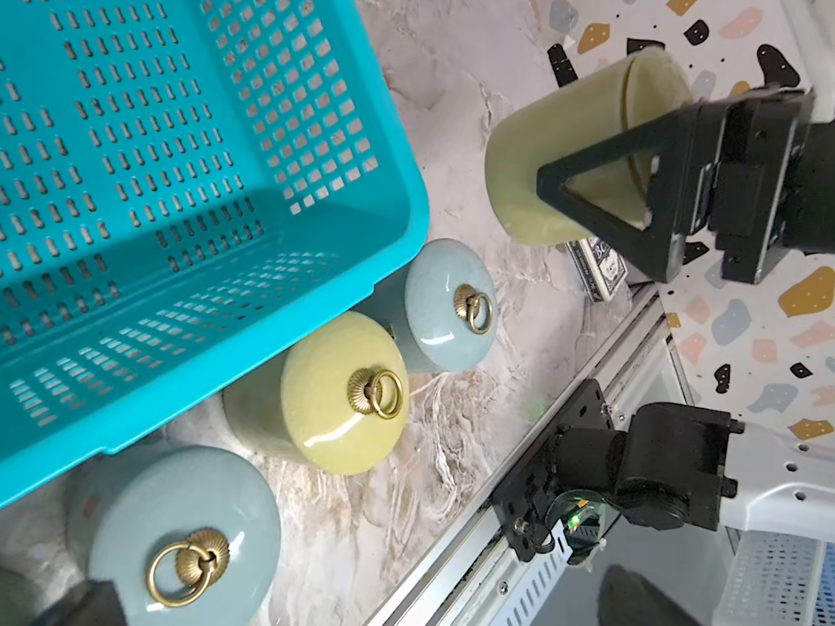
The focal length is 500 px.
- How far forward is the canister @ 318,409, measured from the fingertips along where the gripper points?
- About 13.8 cm, forward only.
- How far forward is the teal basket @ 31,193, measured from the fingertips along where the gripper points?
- About 19.3 cm, forward only.
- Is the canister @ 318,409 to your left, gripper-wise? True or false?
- true
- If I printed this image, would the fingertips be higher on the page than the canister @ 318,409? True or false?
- False.
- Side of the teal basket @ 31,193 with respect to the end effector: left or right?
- Going by the photo, left.
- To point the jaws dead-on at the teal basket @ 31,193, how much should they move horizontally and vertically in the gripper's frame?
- The gripper should go 17.0 cm left and 2.5 cm up.
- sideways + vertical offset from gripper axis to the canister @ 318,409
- The alignment correction needed for the canister @ 318,409 in the gripper's frame is 2.2 cm left and 6.2 cm down.
